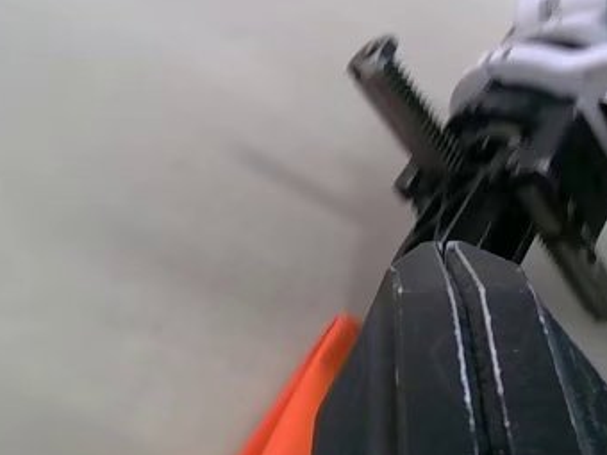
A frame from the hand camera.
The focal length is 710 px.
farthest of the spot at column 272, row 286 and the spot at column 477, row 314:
the spot at column 272, row 286
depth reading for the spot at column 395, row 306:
74mm
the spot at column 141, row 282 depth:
186mm
